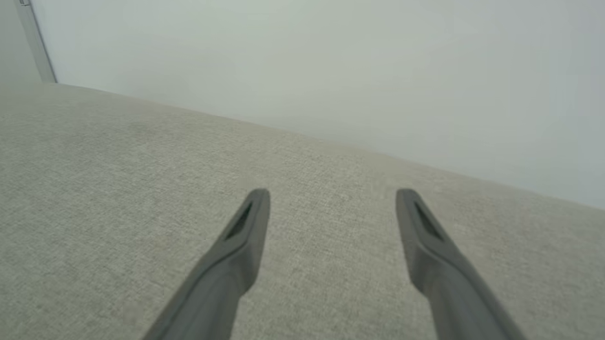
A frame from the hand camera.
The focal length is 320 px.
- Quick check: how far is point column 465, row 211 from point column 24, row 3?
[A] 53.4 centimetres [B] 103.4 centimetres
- B
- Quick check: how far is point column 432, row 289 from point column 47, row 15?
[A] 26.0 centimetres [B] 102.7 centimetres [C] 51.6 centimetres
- B
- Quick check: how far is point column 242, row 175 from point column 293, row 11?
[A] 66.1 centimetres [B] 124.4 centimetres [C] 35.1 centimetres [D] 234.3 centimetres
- C
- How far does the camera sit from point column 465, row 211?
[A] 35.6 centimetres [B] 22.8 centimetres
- B
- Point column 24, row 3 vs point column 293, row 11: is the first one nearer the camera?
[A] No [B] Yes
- A
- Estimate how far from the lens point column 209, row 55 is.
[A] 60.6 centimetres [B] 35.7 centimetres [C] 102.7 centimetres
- A
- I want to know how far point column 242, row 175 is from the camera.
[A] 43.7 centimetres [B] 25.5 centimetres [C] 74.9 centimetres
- B
